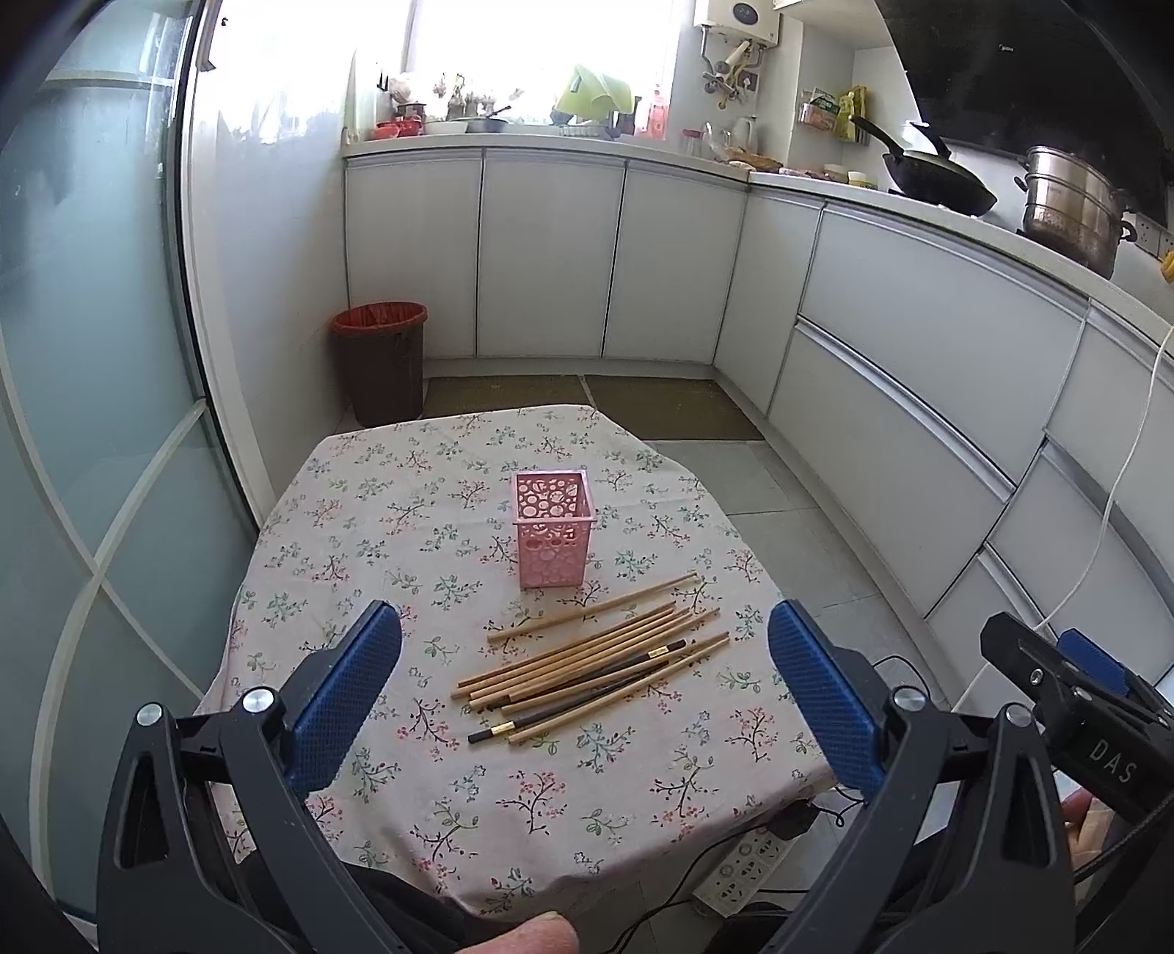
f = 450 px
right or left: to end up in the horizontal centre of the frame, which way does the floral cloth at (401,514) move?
Right
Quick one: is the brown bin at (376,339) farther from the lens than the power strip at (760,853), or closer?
Farther
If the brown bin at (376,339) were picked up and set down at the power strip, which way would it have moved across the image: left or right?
Right
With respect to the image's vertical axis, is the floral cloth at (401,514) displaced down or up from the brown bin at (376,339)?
Down
